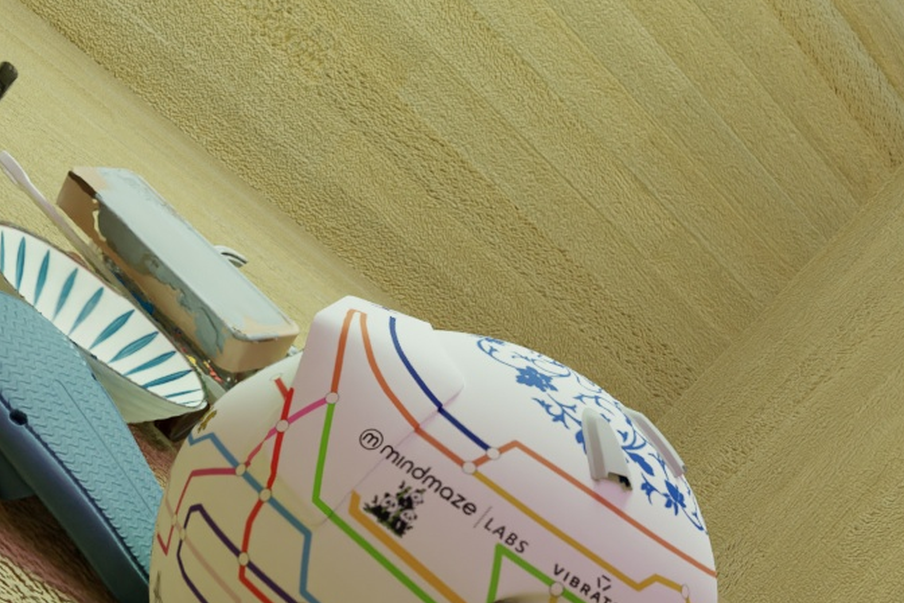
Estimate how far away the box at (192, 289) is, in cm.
94.3
